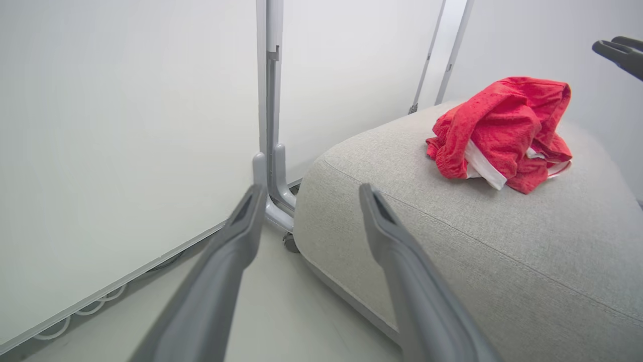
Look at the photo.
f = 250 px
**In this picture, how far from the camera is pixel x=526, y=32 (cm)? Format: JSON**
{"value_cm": 103.5}

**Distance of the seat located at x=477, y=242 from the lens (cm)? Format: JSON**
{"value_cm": 30.4}

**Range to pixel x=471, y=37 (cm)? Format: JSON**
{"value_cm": 118.4}

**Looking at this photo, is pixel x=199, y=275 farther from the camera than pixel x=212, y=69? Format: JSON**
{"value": false}

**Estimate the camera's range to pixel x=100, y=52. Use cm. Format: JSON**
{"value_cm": 34.1}

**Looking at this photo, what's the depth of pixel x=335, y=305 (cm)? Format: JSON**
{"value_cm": 56.1}

